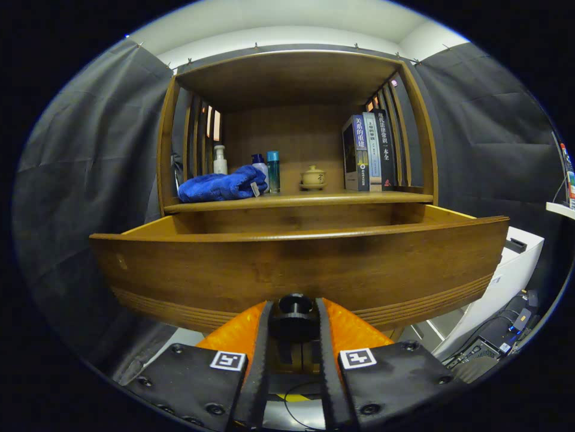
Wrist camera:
Need depth of the small pot at (x=314, y=177) from the camera. (Unit: centimetres) Just the number. 61.0
Report the depth value at the countertop at (x=326, y=199). (Unit: centimetres) Just the number. 33.7
So which is further, the blue cloth at (x=221, y=185) or the spot at pixel (x=211, y=296)? blue cloth at (x=221, y=185)
